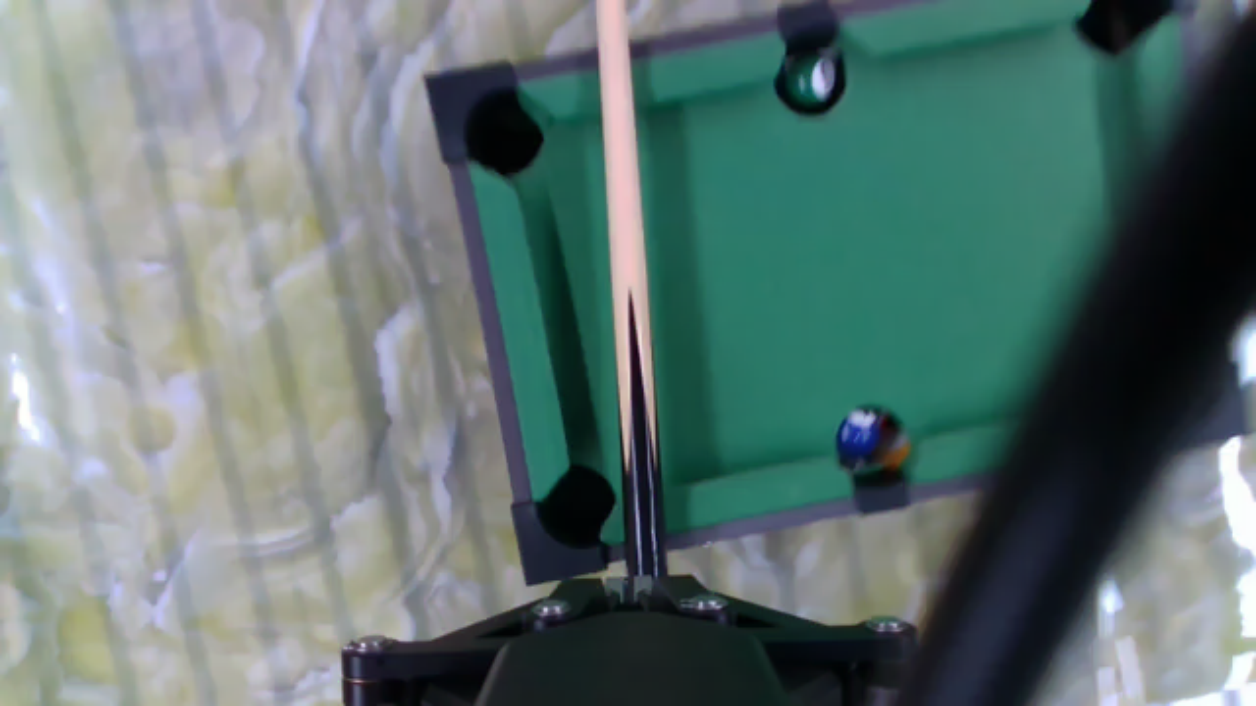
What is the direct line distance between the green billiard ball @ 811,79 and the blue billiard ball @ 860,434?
around 17.2 cm
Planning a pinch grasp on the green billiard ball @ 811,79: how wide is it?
around 2.5 cm
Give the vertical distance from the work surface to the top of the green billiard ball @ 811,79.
around 6.2 cm
